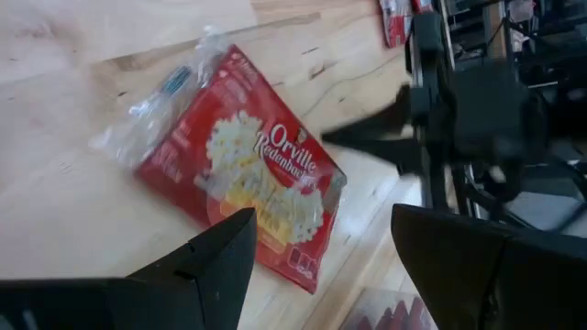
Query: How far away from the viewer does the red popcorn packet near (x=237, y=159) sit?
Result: ~203 mm
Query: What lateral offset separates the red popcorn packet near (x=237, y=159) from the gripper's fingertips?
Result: Left 51 mm
